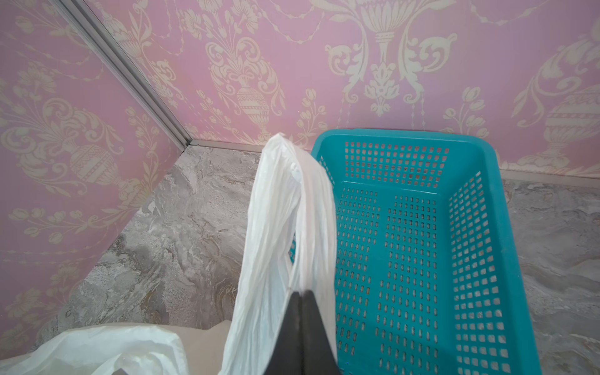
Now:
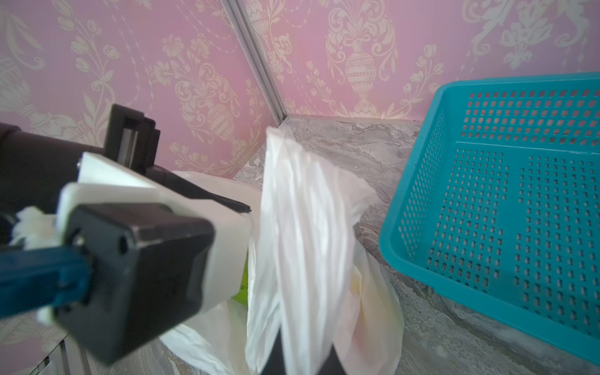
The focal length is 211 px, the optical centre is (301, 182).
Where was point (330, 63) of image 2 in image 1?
[221, 94]
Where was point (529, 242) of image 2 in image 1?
[388, 289]
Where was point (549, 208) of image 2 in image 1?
[404, 251]
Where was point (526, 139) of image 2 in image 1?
[392, 180]
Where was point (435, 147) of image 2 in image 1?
hidden
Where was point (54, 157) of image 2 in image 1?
moved
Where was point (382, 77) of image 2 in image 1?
[275, 112]
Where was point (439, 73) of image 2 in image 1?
[323, 114]
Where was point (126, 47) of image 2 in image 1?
out of view
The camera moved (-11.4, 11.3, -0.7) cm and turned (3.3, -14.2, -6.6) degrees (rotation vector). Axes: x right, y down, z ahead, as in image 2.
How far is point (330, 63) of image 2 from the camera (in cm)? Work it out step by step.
In image 1: (221, 94)
Lens distortion: small, but non-square pixels can throw off triangulation
Depth ≈ 55.1 cm
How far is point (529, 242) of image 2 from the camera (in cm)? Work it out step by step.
In image 1: (388, 289)
Lens distortion: small, but non-square pixels can throw off triangulation
Depth ≈ 27.7 cm
